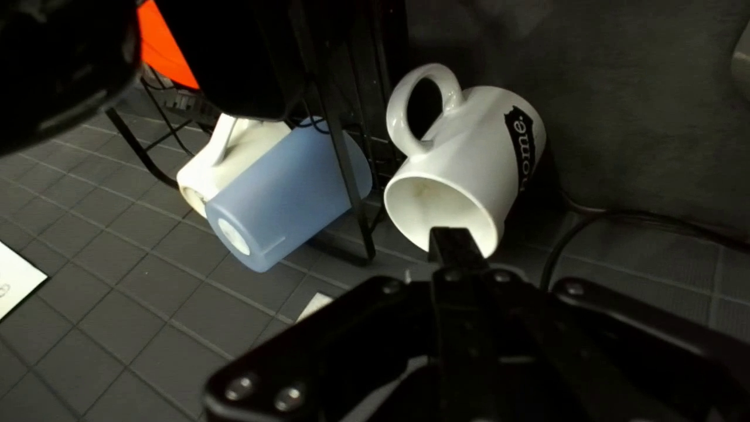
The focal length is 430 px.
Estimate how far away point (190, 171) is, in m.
0.378
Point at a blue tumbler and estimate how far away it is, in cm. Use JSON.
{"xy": [293, 194], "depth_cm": 34.2}
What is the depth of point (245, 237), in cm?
31.5
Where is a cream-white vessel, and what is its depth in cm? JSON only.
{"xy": [249, 150], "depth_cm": 38.1}
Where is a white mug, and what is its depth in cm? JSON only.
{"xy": [477, 146], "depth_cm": 28.0}
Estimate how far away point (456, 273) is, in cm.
12.8
